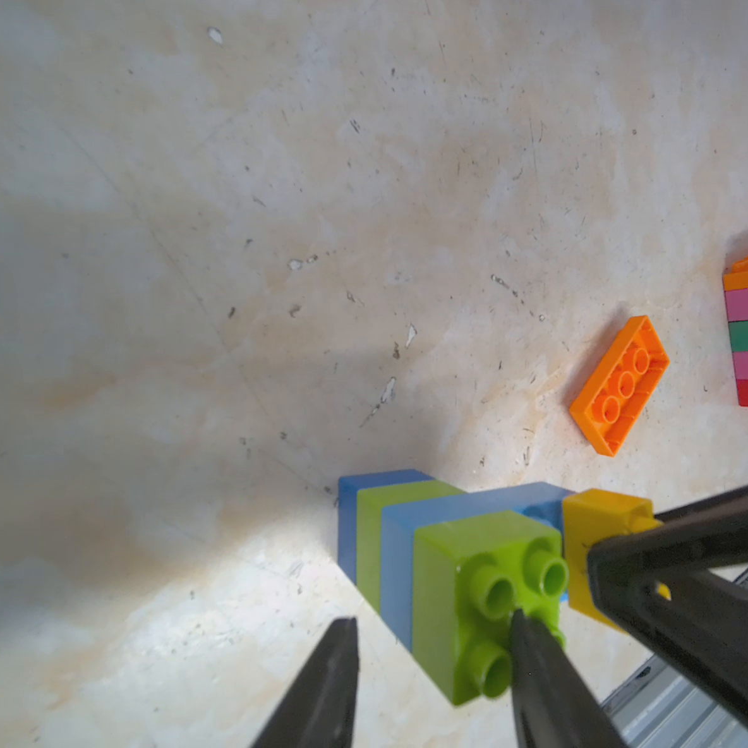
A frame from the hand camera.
Q1. Along the hand's own axes, what displacement gets it to the lime brick at column 490, row 567?
(A) right: 13 mm, up: 21 mm and back: 2 mm
(B) right: 13 mm, down: 21 mm and back: 2 mm
A1. A

Q2. By how much should the gripper move forward to bring its tips level with the orange oblong plastic brick at column 608, row 407?
(A) 123 mm
(B) 78 mm
A2. A

Q3. In the wrist camera image, what side-to-side and up-down translation aligns the tool tip with the yellow brick at column 604, row 515?
(A) left: 47 mm and up: 12 mm
(B) right: 47 mm and up: 12 mm
A3. B

